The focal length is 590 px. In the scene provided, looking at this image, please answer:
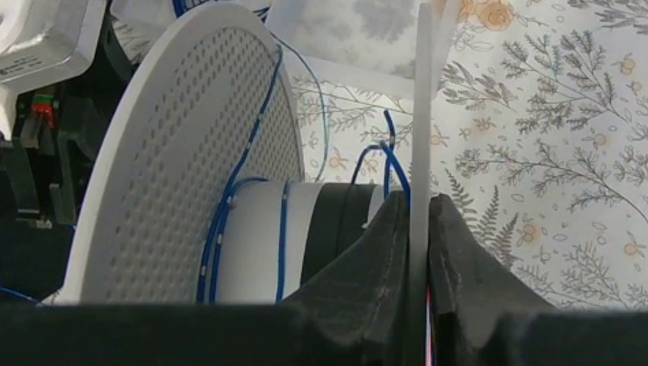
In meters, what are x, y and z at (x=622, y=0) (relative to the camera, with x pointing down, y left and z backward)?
(-0.156, -0.254, -0.461)

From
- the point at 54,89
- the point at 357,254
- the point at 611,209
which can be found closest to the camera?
the point at 357,254

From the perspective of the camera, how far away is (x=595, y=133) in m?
0.452

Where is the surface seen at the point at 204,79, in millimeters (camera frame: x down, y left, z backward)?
(-28, 32, -167)

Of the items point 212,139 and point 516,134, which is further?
point 516,134

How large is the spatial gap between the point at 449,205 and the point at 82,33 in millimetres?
193

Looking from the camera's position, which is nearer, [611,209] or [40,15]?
[40,15]

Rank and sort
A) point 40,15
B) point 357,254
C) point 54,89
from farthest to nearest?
1. point 54,89
2. point 40,15
3. point 357,254

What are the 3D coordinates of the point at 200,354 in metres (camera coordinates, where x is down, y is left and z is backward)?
(0.009, 0.007, -0.034)

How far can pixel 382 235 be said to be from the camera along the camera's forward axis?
4.35 inches

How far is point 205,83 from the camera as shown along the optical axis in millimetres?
168

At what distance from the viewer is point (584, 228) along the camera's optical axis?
0.444 metres

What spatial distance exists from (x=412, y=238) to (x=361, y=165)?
0.398 m

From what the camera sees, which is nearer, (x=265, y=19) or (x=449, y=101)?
(x=449, y=101)

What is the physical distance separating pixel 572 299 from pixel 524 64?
0.196 meters

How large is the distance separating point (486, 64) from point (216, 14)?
36.3 cm

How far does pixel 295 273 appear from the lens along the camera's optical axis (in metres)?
0.172

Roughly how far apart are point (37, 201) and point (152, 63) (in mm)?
214

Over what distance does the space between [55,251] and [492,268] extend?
0.523 meters

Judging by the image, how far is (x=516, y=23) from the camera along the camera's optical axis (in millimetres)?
486

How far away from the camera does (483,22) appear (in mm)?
495

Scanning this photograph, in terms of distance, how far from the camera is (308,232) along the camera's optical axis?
0.580 ft

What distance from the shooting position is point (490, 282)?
87 millimetres
